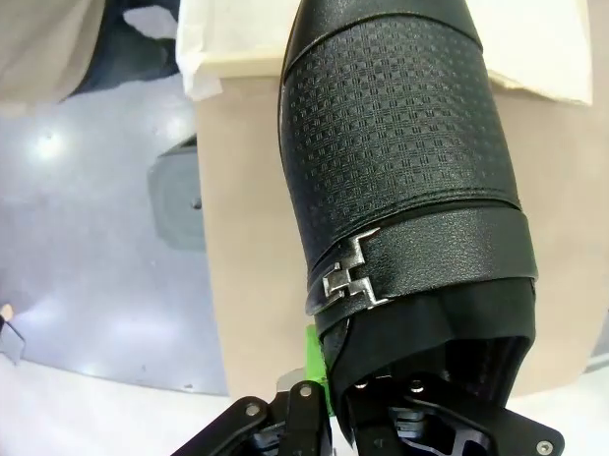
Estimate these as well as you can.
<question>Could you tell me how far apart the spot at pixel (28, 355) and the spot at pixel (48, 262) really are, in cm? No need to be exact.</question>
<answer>Approx. 76 centimeters.</answer>
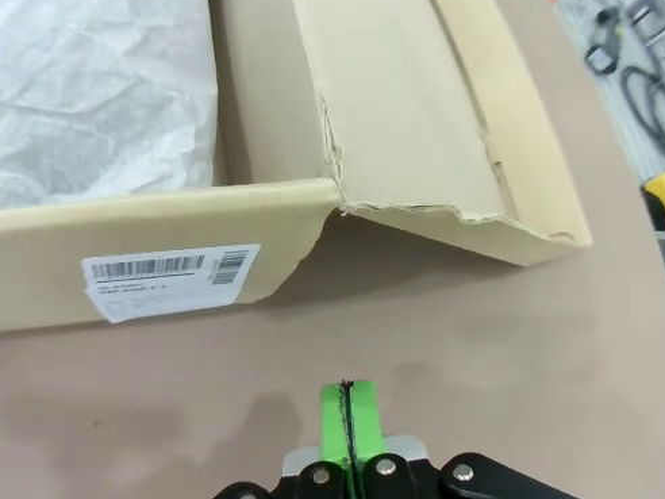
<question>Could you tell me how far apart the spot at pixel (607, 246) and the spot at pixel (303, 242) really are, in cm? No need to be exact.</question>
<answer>Approx. 29 centimeters.</answer>
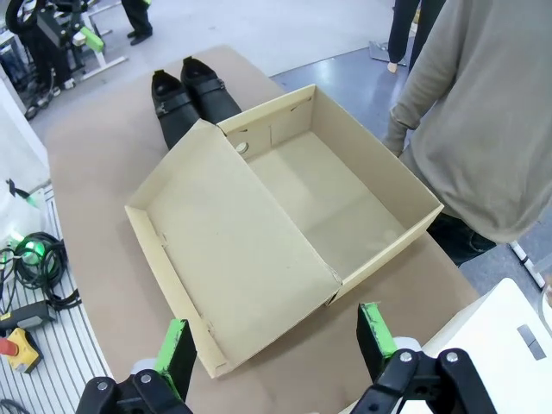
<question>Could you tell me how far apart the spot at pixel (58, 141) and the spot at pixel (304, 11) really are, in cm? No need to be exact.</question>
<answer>Approx. 227 centimeters.</answer>
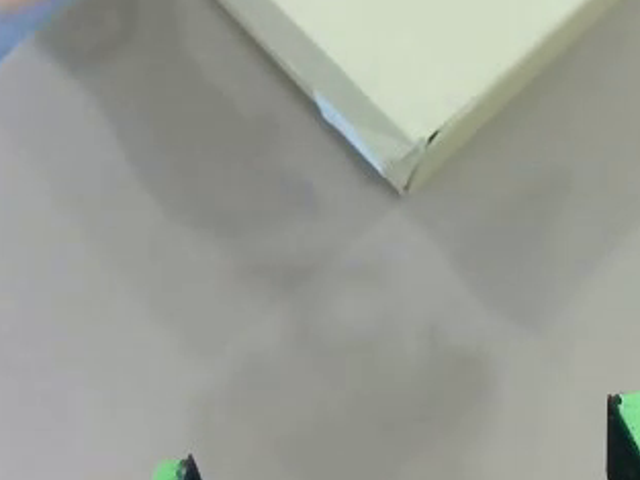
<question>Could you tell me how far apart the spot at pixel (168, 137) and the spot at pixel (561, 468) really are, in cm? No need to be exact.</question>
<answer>Approx. 30 centimeters.</answer>
